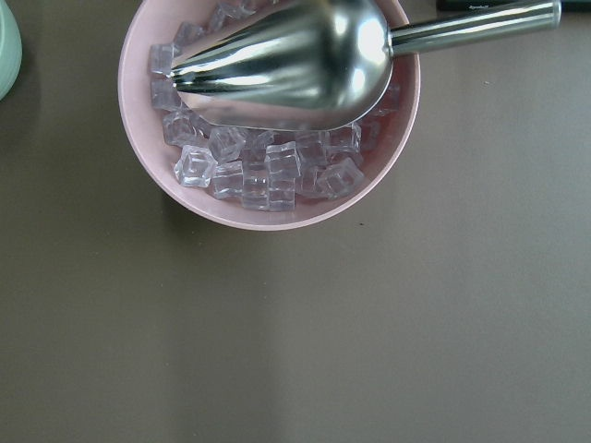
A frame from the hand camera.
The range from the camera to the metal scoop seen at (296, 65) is 27 cm.
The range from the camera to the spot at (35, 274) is 38 cm.
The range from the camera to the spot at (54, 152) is 38 cm.
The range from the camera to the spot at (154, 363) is 37 cm.
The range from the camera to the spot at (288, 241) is 37 cm.
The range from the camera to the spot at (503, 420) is 36 cm.
